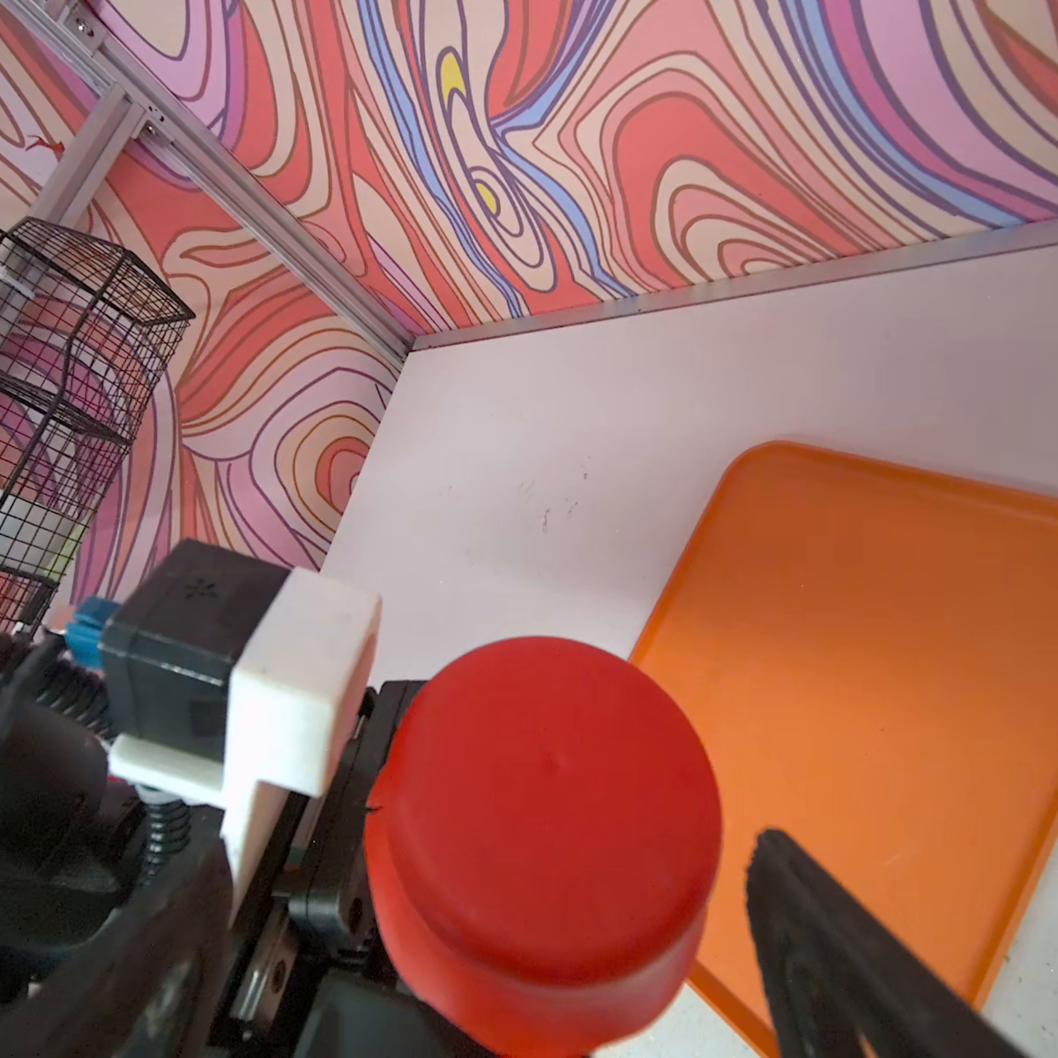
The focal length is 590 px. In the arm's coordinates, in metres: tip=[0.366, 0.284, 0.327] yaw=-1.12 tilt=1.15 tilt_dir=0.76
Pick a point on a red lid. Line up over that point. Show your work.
Red lid: pixel (555, 755)
Spot straight below the gripper: (498, 865)
Gap right in the picture: about 0.005 m
Gap up in the picture: about 0.018 m
Picture right, in the arm's axes = (cos(yaw), sin(yaw)) = (cos(-1.12), sin(-1.12)) = (0.436, -0.900)
Picture up, in the arm's axes = (-sin(yaw), cos(yaw)) = (0.900, 0.436)
Move = gap right * picture right + gap up * picture up = 0.005 * (0.436, -0.900) + 0.018 * (0.900, 0.436) = (0.018, 0.003) m
Target = tip + move = (0.366, 0.284) + (0.018, 0.003) = (0.384, 0.287) m
Distance to move = sqrt(0.018^2 + 0.003^2) = 0.018 m
Lined up already (within 0.02 m)? 0.018 < 0.02, so yes
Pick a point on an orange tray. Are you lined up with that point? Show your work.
Orange tray: pixel (890, 641)
Spot straight below the gripper: (498, 865)
Gap right in the picture: about 0.069 m
Gap up in the picture: about 0.132 m
Picture right, in the arm's axes = (cos(yaw), sin(yaw)) = (cos(-1.12), sin(-1.12)) = (0.436, -0.900)
Picture up, in the arm's axes = (-sin(yaw), cos(yaw)) = (0.900, 0.436)
Move = gap right * picture right + gap up * picture up = 0.069 * (0.436, -0.900) + 0.132 * (0.900, 0.436) = (0.149, -0.005) m
Target = tip + move = (0.366, 0.284) + (0.149, -0.005) = (0.515, 0.279) m
Distance to move = sqrt(0.149^2 + (-0.005)^2) = 0.149 m
Lined up (within 0.02 m)? 0.149 >= 0.02, so no
